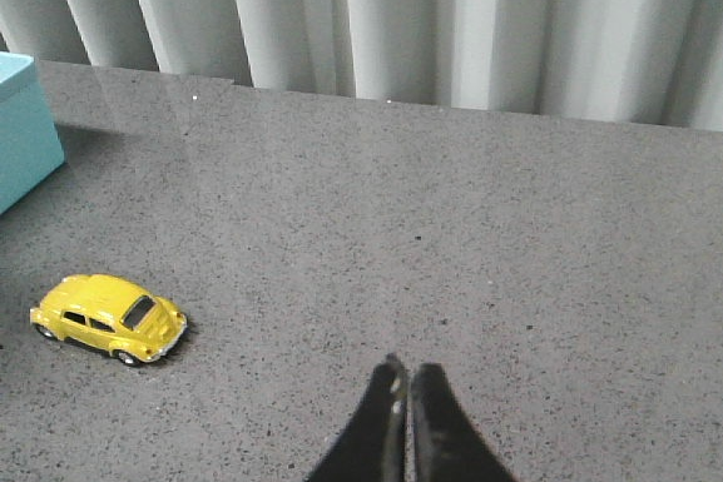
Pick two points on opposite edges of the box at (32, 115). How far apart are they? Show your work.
True size ~ 11.5 cm
Opposite edges: (32, 58), (32, 189)
Size in pixels = 189 - 58 = 131 px
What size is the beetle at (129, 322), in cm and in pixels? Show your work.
True size ~ 9.8 cm
Opposite edges: (46, 295), (181, 340)
Size in pixels = sqrt((181 - 46)**2 + (340 - 295)**2) = 142 px
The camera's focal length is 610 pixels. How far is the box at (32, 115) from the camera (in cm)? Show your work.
Depth = focal length * true size / size in pixels = 610 * 11.5 / 131 = 53.5 cm
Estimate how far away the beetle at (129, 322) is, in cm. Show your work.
Depth = focal length * true size / size in pixels = 610 * 9.8 / 142 = 42.1 cm
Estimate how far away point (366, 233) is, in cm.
51.1
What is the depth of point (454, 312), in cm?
44.5
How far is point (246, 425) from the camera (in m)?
0.380
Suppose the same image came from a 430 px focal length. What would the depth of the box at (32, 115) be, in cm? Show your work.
Depth = focal length * true size / size in pixels = 430 * 11.5 / 131 = 37.7 cm
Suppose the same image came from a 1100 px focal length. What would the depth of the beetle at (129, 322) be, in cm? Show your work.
Depth = focal length * true size / size in pixels = 1100 * 9.8 / 142 = 75.9 cm
